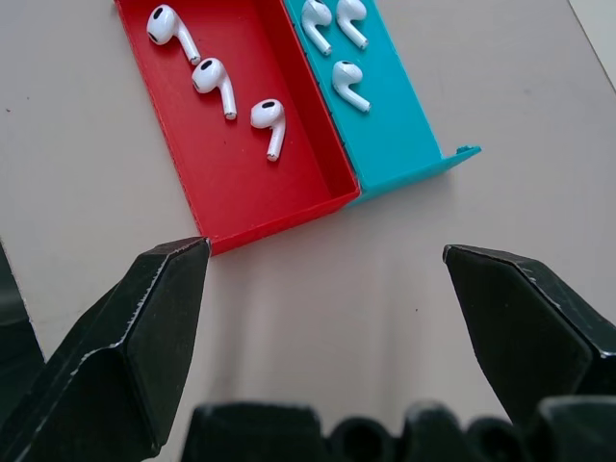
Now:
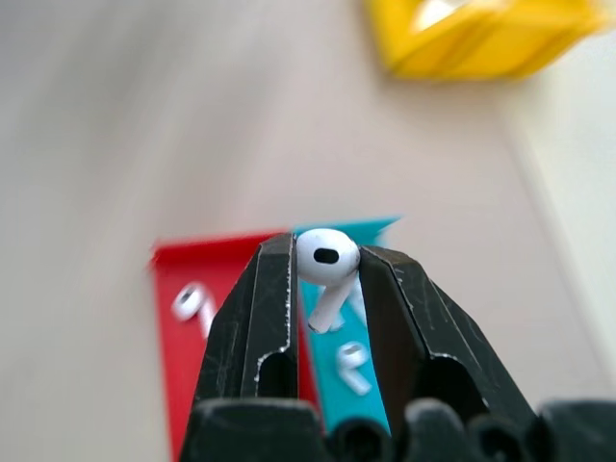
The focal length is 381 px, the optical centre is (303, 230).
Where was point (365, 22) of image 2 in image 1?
out of view
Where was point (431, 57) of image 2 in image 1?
out of view
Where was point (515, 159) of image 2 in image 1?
out of view
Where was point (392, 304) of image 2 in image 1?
on the gripper
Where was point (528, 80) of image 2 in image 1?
out of view
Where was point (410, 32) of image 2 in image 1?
out of view
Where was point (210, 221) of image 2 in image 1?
out of view
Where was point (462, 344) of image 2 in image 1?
on the gripper
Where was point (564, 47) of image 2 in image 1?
out of view
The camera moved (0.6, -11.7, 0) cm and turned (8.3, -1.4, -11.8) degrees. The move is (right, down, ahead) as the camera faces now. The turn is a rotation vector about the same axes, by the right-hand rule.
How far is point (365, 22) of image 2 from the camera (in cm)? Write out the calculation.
Match in image 1: out of view, so can't triangulate
Depth ≈ 30.1 cm
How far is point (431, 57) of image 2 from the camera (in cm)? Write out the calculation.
Match in image 1: out of view, so can't triangulate
Depth ≈ 28.3 cm
